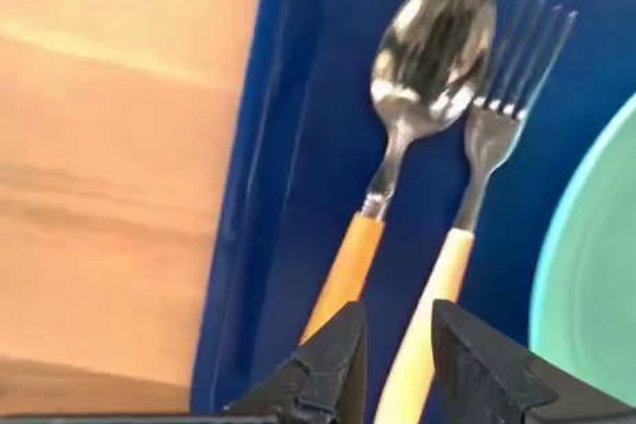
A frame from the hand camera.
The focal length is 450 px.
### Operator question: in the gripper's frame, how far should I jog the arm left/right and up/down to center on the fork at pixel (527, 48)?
right by 58 mm, up by 66 mm

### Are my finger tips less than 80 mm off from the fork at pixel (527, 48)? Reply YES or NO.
NO

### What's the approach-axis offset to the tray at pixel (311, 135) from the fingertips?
94 mm

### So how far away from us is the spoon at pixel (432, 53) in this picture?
170 mm

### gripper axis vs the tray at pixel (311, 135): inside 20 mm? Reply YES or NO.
NO

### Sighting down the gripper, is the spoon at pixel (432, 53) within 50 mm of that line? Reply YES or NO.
NO

